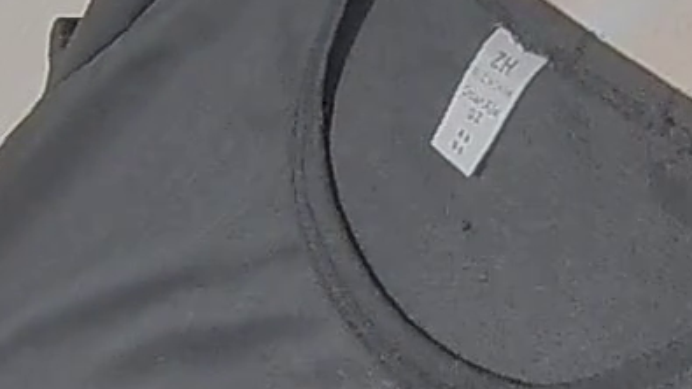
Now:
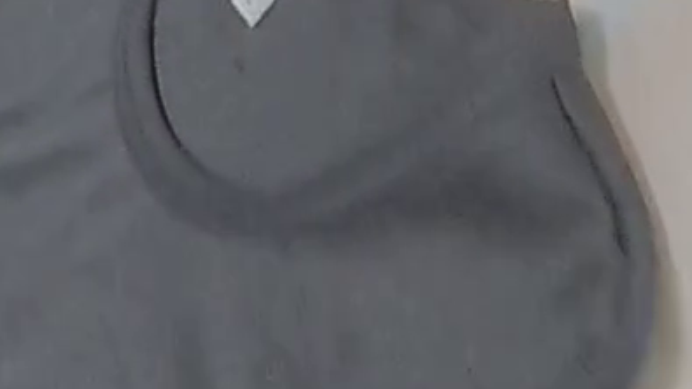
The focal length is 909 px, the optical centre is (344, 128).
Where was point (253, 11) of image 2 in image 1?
[465, 160]
